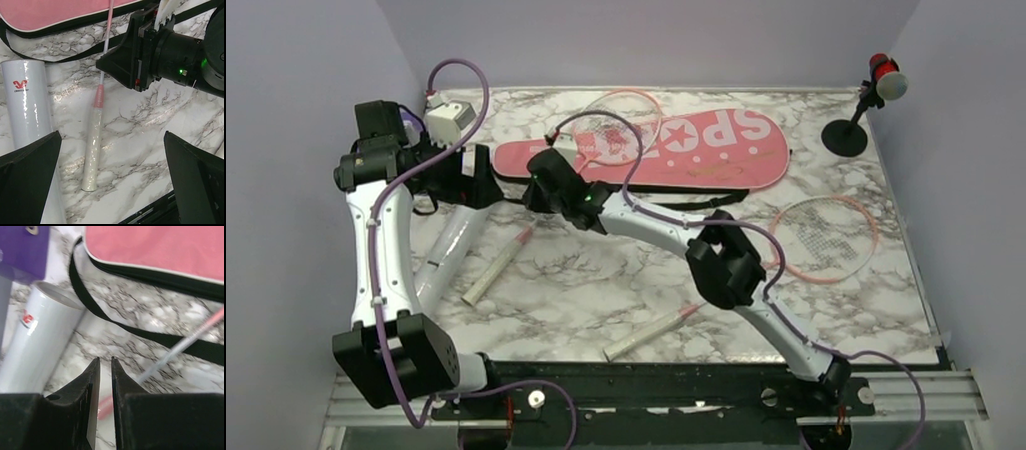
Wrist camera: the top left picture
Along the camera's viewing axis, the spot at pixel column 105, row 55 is 27.1 cm out.
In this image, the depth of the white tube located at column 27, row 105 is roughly 28.7 cm.
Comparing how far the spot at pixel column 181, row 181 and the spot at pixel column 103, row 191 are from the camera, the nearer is the spot at pixel column 181, row 181.
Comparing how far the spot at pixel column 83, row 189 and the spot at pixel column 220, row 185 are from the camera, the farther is the spot at pixel column 83, row 189.
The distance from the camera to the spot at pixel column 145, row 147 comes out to 39.5 cm.
